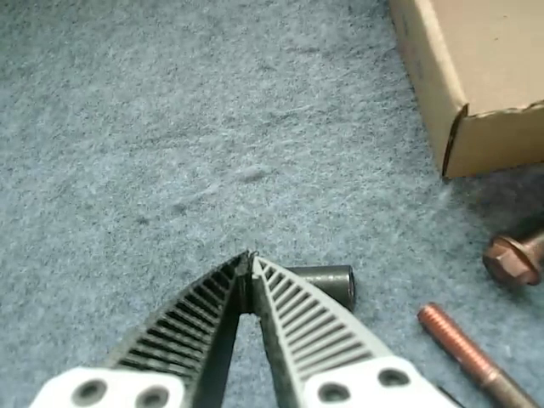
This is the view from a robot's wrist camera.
1. Is the surface at (363, 381) more distant from the camera than 4 cm?
1) No
2) Yes
2
2. Camera distance of the surface at (144, 252)?
1) 33.5 cm
2) 19.6 cm
2
3. In this photo, does the surface at (63, 14) lie less than 40 cm from the point the shot was taken from?
1) Yes
2) No
1
4. Let me know the depth of the surface at (166, 30).
1) 49.4 cm
2) 6.7 cm
3) 25.4 cm
4) 13.1 cm
3
5. Give me the direct distance from the surface at (190, 217) to the surface at (363, 381).
1) 136.0 cm
2) 13.7 cm
3) 63.3 cm
4) 29.4 cm
2
6. How much distance separates the camera from the surface at (416, 315)?
1) 33.1 cm
2) 22.0 cm
3) 14.5 cm
4) 9.6 cm
3
7. How far are the surface at (340, 350) and the surface at (144, 252) from each other?
1) 13.7 cm
2) 7.3 cm
3) 25.7 cm
4) 48.2 cm
1
